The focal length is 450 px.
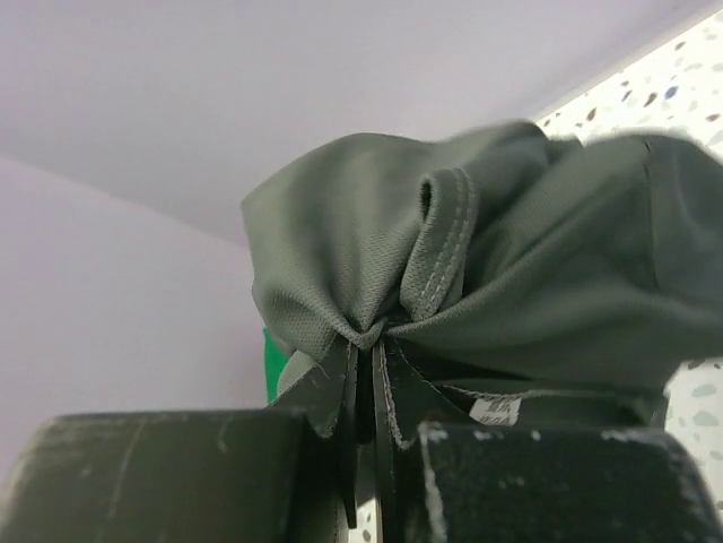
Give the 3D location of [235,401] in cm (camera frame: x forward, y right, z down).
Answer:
(95.9, -29.2, 26.5)

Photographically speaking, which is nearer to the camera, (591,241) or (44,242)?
(591,241)

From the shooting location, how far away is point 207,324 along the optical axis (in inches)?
38.34

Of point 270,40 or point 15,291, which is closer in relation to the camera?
point 270,40

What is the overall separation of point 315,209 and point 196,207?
89.8 centimetres

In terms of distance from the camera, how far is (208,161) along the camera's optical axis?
2.699ft

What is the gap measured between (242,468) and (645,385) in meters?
0.15

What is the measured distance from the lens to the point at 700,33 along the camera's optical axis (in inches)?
20.81

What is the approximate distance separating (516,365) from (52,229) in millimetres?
950

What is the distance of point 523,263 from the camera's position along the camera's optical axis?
0.428 feet

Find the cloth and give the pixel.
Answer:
(486, 273)

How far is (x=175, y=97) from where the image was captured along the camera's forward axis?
687 millimetres

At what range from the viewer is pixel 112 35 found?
0.59 metres

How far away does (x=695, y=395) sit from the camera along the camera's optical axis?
429mm

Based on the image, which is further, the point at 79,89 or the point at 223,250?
the point at 223,250

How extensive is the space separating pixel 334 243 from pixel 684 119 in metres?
0.56

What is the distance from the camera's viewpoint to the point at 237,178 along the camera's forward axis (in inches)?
33.97

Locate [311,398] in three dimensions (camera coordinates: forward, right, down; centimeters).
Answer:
(8.4, -1.1, 2.3)
